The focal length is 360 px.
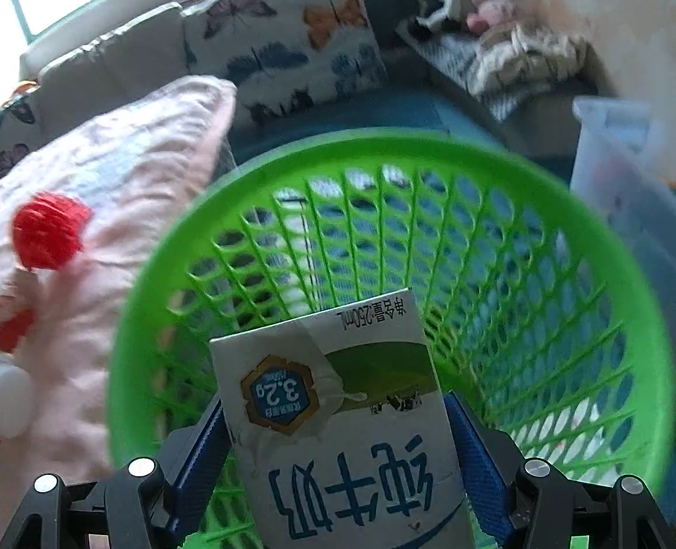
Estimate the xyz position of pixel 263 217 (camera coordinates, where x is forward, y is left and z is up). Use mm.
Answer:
(222, 47, 37)

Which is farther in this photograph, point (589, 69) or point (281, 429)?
point (589, 69)

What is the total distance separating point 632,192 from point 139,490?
501 millimetres

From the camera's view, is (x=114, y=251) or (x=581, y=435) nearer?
(x=581, y=435)

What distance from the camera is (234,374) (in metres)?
0.10

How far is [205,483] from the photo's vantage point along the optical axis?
0.08 m

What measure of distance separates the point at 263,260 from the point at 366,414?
160 mm

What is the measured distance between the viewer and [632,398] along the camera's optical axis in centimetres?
12.0

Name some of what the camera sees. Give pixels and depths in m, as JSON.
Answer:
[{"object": "carton", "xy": [354, 469], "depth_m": 0.085}, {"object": "basket", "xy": [597, 301], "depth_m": 0.160}]

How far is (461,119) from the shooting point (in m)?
0.84

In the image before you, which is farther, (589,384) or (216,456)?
(589,384)

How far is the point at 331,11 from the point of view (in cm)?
85.8

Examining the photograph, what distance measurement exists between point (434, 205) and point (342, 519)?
0.666 ft

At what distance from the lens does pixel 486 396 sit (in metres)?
0.30

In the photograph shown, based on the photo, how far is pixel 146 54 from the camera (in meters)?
0.82

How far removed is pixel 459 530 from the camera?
2.99 inches

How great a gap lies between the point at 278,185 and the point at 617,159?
40.6 centimetres

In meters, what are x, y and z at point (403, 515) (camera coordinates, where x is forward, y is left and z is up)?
(0.079, -0.018, -0.064)
